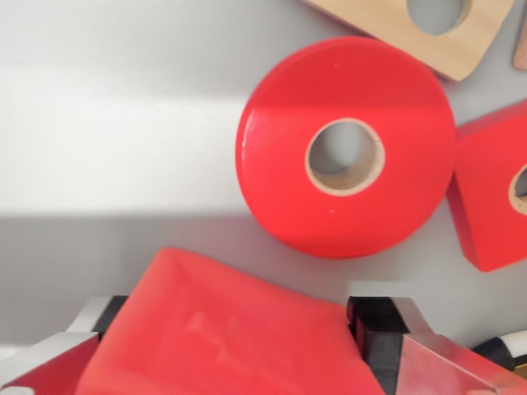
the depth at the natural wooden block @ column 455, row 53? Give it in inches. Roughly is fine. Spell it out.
four inches

